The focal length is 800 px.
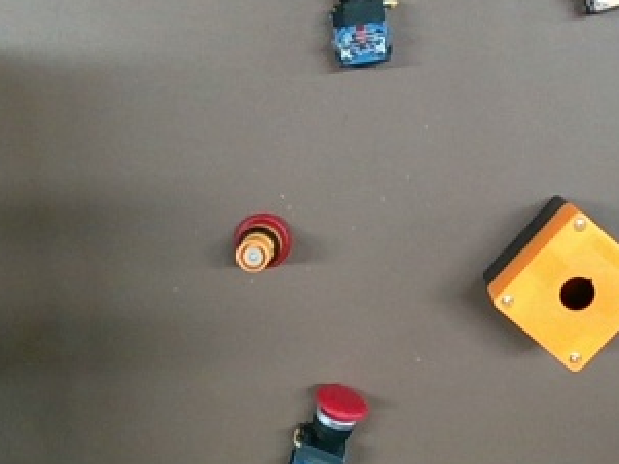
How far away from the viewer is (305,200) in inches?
21.57

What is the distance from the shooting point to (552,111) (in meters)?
0.519

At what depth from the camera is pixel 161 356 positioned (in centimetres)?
58.3

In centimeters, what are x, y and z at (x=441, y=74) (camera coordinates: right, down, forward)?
(8.7, -10.4, 52.0)

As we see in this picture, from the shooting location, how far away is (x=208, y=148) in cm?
54.6

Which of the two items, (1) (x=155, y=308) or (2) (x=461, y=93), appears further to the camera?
(1) (x=155, y=308)

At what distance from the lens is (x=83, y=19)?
0.535m

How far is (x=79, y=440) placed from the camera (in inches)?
23.79

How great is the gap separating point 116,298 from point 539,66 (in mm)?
333

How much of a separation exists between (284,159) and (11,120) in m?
0.189

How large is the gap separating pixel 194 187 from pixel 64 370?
0.170 m

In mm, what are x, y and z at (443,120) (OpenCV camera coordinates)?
(89, -75, 527)

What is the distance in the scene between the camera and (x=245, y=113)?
53.9cm

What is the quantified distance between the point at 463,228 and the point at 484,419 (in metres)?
0.143

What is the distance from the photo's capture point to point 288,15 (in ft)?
1.711

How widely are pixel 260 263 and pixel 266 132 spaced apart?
0.091 m

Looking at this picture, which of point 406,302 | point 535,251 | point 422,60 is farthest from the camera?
point 406,302

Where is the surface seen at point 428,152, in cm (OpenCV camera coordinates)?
(8.0, -5.3, 53.3)

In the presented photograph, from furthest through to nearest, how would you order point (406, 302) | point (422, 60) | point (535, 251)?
point (406, 302) → point (422, 60) → point (535, 251)

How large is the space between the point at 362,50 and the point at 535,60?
4.55 inches

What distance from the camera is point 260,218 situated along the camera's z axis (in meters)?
0.548

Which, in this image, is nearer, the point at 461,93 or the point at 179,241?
the point at 461,93

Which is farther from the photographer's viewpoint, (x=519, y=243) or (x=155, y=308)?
(x=155, y=308)
